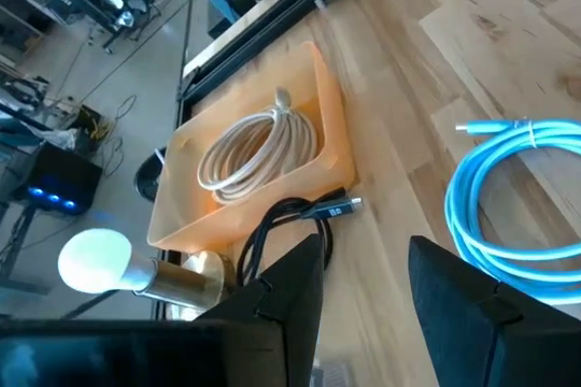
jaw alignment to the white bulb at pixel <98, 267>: left: 225 millimeters, down: 109 millimeters
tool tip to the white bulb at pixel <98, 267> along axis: 170 millimeters
